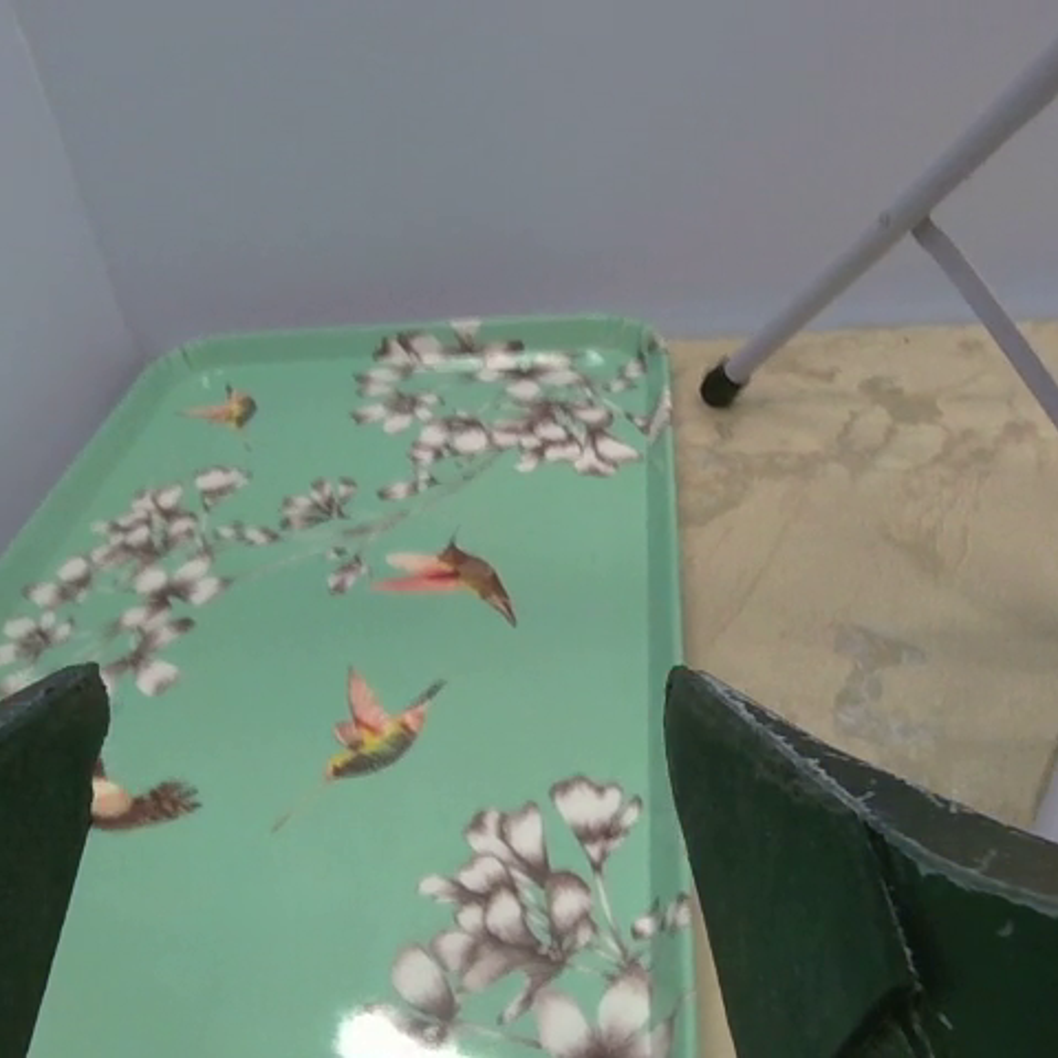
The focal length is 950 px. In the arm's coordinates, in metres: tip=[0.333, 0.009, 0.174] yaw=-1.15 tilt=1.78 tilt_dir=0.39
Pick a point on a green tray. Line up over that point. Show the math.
Green tray: at (325, 472)
Spot straight below the gripper: below the picture
Gap right in the picture ≈ -0.067 m
Gap up in the picture ≈ 0.305 m
Picture right, in the arm's axes = (cos(yaw), sin(yaw)) = (cos(-1.15), sin(-1.15)) = (0.408, -0.913)
Picture up, in the arm's axes = (-sin(yaw), cos(yaw)) = (0.913, 0.408)
Move = gap right × picture right + gap up × picture up = -0.067 × (0.408, -0.913) + 0.305 × (0.913, 0.408) = (0.251, 0.186) m
New position = tip + move = (0.333, 0.009) + (0.251, 0.186) = (0.584, 0.195) m
Distance to move = √(0.251² + 0.186²) = 0.312 m
Lined up before the move (within 0.02 m)? 0.312 ≥ 0.02, so no
